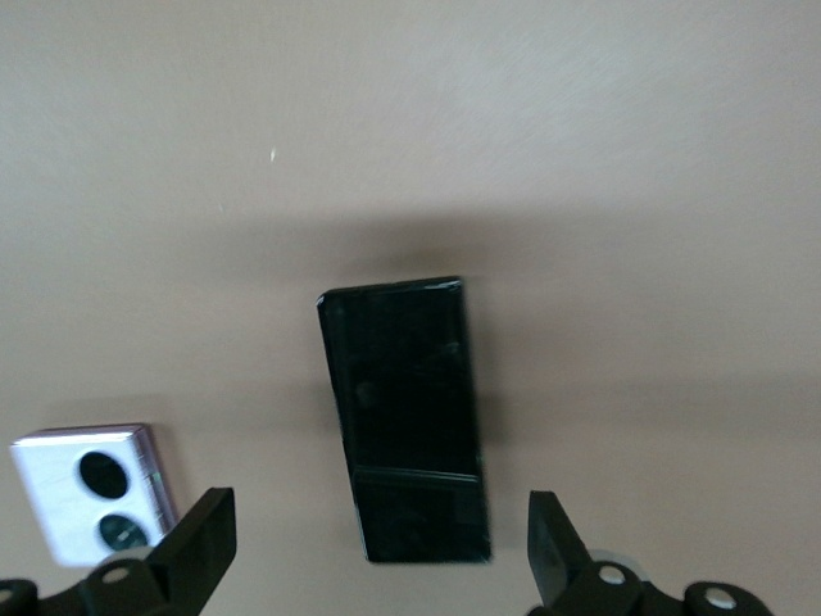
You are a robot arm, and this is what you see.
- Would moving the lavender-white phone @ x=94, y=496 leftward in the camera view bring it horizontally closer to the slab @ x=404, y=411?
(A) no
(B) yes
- A
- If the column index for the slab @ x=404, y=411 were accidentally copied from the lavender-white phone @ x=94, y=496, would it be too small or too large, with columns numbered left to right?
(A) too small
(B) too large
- A
